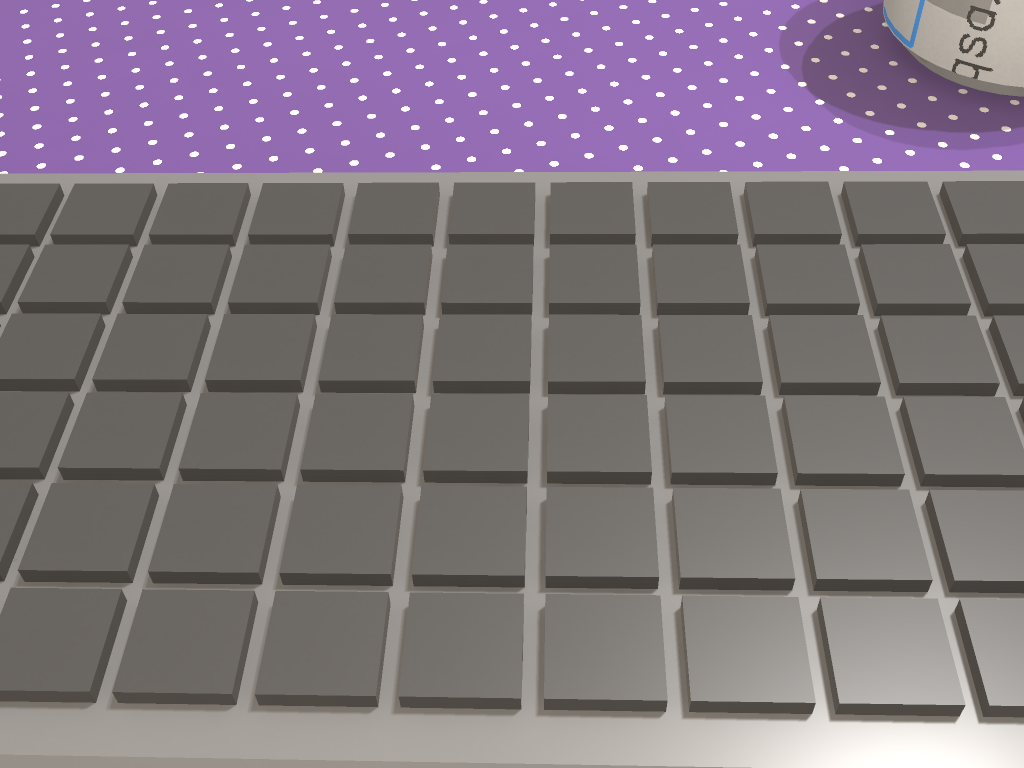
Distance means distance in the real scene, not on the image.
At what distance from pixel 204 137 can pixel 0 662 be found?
0.15 meters

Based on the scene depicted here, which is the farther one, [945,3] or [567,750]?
[945,3]

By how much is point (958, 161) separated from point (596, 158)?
3.16 inches

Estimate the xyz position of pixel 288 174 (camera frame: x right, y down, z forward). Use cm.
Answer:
(-4.6, -4.3, 23.5)

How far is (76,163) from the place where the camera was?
0.864ft

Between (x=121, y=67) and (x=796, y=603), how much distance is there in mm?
222

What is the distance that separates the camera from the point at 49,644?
0.514ft

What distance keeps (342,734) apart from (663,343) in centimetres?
8.4

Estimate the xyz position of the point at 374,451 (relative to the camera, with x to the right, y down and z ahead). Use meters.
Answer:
(-0.021, 0.011, 0.179)

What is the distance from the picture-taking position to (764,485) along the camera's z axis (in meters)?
0.18

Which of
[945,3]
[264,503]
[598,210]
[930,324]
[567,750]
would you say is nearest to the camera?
[567,750]

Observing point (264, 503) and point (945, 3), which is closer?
point (264, 503)

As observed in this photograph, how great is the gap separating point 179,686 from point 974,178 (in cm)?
17.5

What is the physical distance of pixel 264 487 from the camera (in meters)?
0.17

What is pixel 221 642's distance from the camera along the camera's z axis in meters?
0.16

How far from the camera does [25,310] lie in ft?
0.68

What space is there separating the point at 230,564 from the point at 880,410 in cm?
10.3

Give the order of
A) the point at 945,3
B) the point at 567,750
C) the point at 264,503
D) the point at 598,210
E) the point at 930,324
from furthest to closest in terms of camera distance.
1. the point at 945,3
2. the point at 598,210
3. the point at 930,324
4. the point at 264,503
5. the point at 567,750

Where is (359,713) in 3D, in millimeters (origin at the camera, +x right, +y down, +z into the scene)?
(-20, 44, 152)

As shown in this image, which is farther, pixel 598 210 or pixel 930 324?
pixel 598 210

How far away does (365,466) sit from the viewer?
0.18 metres

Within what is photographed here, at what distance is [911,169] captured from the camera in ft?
0.83

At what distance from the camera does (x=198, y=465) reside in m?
0.18
